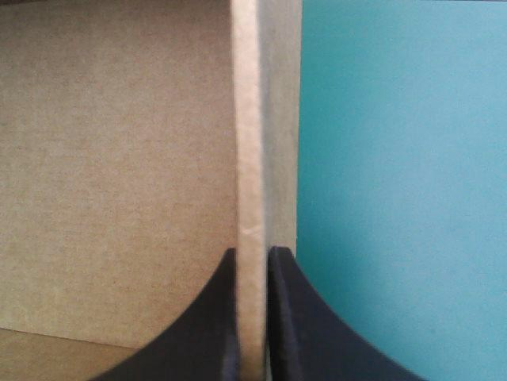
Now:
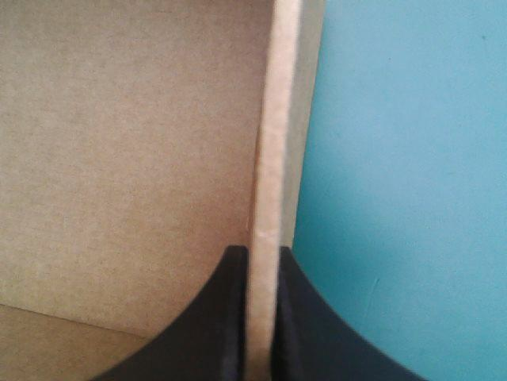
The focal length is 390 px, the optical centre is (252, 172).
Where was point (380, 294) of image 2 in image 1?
[469, 365]
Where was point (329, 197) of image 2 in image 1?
[435, 294]
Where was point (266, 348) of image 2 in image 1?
moved
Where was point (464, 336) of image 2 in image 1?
out of view
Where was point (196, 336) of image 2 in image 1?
on the gripper
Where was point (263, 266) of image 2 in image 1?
moved
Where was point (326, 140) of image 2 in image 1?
[434, 258]
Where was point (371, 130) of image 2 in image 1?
[464, 256]
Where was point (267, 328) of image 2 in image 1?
moved
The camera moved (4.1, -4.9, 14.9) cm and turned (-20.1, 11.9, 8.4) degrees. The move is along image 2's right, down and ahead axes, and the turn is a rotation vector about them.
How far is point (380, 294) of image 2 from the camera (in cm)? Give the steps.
Same point in image 1: (469, 365)
Lens distortion: small
Corrected for the turn = (469, 365) rotated by (20.1, -11.9, -8.4) degrees = (371, 184)
Shift in y = 184 − 294 = -110 px
Pixels from centre = 184 − 172 = 12 px
Depth = (focal length × move down − pixels from centre × move ahead) ÷ shift = (390 × (-4.9) − 12 × 14.9) ÷ (-110) = (-1911 − 178.8) ÷ (-110) = -2089.8 ÷ (-110) = 19.0 cm
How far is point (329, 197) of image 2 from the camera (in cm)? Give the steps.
Same point in image 1: (435, 294)
Lens distortion: small
Corrected for the turn = (435, 294) rotated by (20.1, -11.9, -8.4) degrees = (344, 131)
Shift in y = 131 − 197 = -66 px
Pixels from centre = 131 − 172 = -41 px
Depth = (focal length × move down − pixels from centre × move ahead) ÷ shift = (390 × (-4.9) − (-41) × 14.9) ÷ (-66) = (-1911 − (-610.9)) ÷ (-66) = -1300.1 ÷ (-66) = 19.7 cm
